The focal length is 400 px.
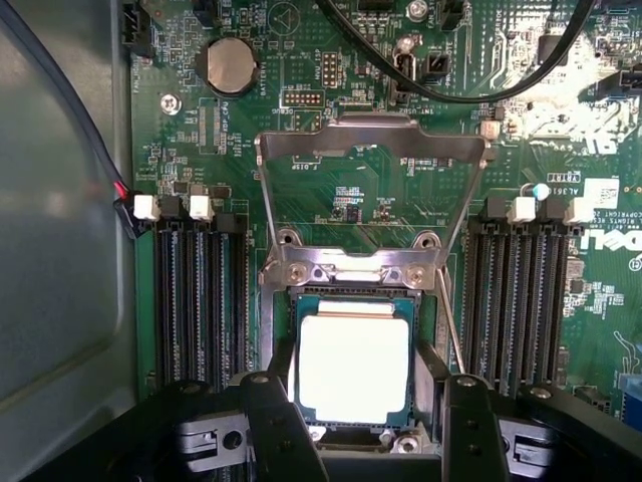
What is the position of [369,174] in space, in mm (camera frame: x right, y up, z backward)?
(19, 28, -157)

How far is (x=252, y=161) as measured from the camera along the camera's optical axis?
0.16 m

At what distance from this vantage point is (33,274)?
0.11m

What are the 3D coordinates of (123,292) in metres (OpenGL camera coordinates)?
(-0.080, -0.019, -0.159)

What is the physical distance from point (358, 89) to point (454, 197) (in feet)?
0.19

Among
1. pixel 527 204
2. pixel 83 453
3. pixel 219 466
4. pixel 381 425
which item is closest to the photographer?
pixel 83 453

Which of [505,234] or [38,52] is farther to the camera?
[505,234]

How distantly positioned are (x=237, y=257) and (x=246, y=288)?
0.043 ft

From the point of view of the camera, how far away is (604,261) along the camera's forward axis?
6.16 inches

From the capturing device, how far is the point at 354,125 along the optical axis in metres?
0.10

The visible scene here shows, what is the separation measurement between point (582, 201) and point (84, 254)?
0.17 meters

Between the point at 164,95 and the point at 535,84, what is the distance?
14.0cm

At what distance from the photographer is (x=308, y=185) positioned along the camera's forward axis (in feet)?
0.52

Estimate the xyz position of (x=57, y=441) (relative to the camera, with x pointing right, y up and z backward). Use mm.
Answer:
(-84, -63, -125)

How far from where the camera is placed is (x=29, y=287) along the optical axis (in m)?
0.11

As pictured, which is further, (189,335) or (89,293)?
(189,335)

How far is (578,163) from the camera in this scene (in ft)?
0.50

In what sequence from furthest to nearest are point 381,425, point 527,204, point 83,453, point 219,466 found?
point 381,425
point 527,204
point 219,466
point 83,453

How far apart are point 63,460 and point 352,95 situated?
14.1 centimetres

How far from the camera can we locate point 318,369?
155mm

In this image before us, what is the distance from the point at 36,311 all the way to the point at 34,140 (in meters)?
0.05

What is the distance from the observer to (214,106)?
156 mm

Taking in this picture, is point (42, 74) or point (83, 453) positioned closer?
point (83, 453)
